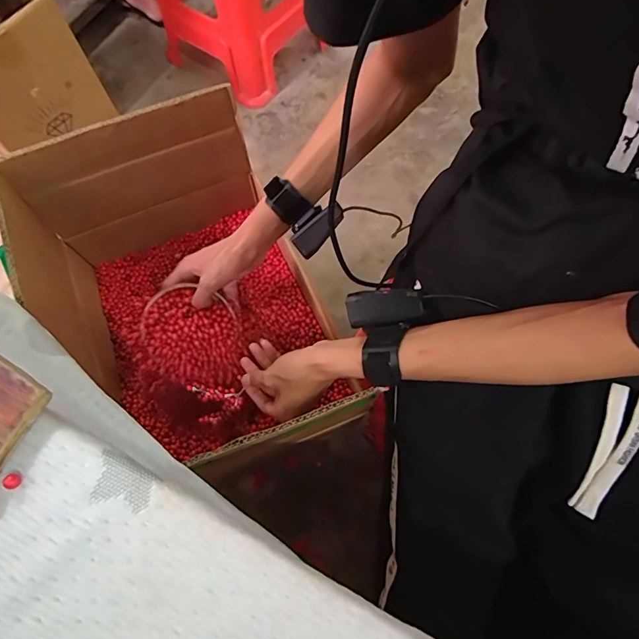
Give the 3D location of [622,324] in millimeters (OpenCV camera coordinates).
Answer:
(207, 4, 286)

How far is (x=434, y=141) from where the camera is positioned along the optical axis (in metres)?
1.185

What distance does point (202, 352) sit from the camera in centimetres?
50.4

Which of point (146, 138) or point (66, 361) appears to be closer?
point (66, 361)

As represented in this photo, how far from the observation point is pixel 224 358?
51.5 cm

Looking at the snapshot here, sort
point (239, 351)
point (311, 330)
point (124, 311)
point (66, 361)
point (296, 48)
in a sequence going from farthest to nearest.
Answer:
point (296, 48)
point (124, 311)
point (311, 330)
point (239, 351)
point (66, 361)

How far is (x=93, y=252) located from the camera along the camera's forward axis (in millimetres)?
691

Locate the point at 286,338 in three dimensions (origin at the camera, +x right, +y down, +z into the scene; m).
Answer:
(-0.048, 0.030, 0.618)

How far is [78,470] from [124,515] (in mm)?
36

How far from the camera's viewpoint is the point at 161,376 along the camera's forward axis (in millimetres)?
504

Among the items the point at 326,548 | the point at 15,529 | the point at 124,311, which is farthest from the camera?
the point at 326,548

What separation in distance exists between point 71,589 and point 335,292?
859 mm

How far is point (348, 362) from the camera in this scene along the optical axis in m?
0.398

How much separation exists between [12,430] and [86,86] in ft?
3.213

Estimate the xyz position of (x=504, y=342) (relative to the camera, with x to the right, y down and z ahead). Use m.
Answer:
(0.144, 0.018, 0.325)

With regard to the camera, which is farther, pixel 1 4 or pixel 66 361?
pixel 1 4

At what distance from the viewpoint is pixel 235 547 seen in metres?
0.208

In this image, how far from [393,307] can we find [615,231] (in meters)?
0.176

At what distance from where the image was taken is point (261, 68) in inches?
48.51

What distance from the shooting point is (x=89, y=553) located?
20.9 cm

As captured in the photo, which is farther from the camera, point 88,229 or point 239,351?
point 88,229

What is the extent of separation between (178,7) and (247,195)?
2.977 ft

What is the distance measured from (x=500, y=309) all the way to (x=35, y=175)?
1.835ft
